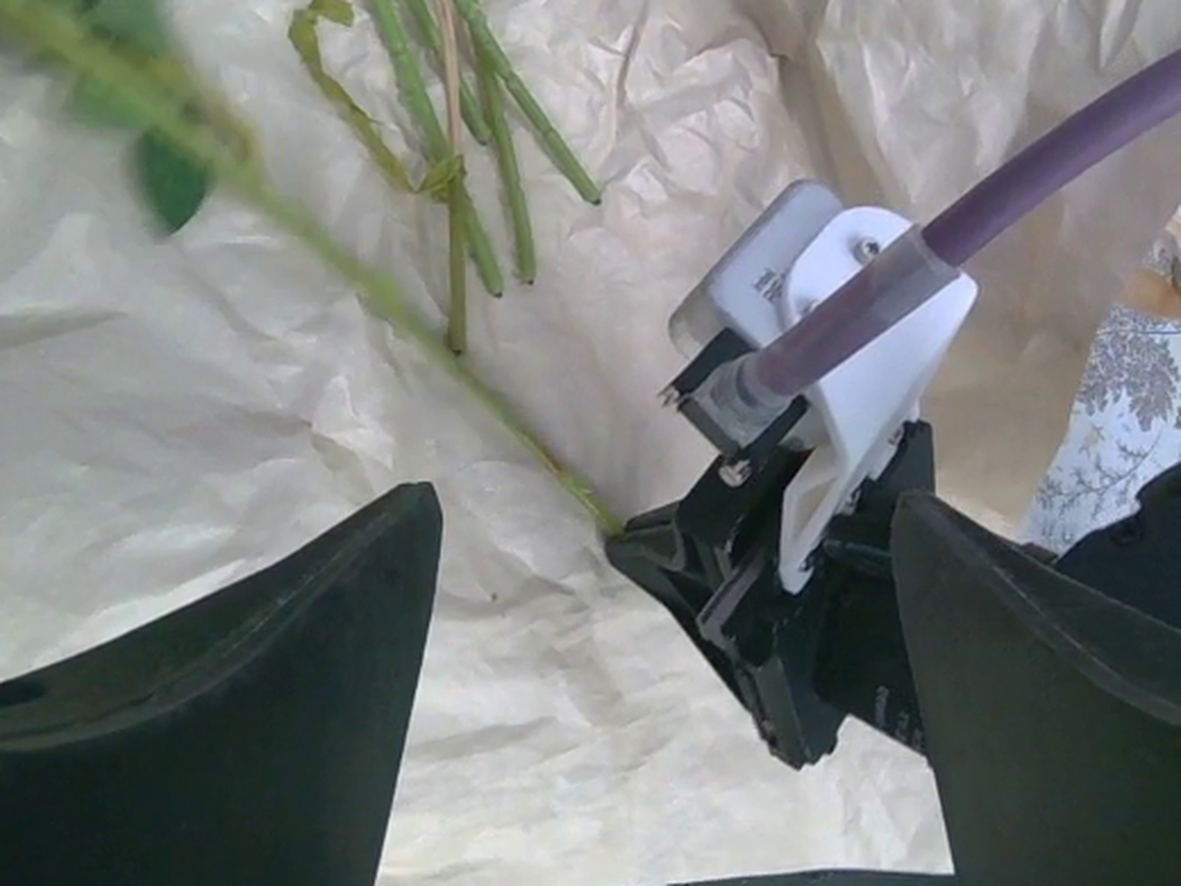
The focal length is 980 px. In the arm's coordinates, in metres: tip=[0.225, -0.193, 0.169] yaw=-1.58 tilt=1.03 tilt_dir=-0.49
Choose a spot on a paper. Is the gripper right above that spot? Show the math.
Paper: pixel (60, 412)
Spot straight below the gripper: (338, 442)
Offset right in the picture ~ -0.066 m
Offset up in the picture ~ 0.009 m
Picture right, in the arm's axes = (cos(yaw), sin(yaw)) = (cos(-1.58), sin(-1.58)) = (-0.009, -1.000)
Picture up, in the arm's axes = (-sin(yaw), cos(yaw)) = (1.000, -0.009)
Move = offset right * picture right + offset up * picture up = -0.066 * (-0.009, -1.000) + 0.009 * (1.000, -0.009) = (0.010, 0.066) m
Target = tip + move = (0.225, -0.193) + (0.010, 0.066) = (0.235, -0.127) m
Length of the move = sqrt(0.010**2 + 0.066**2) = 0.067 m
Lined up (within 0.02 m)? 0.067 >= 0.02, so no
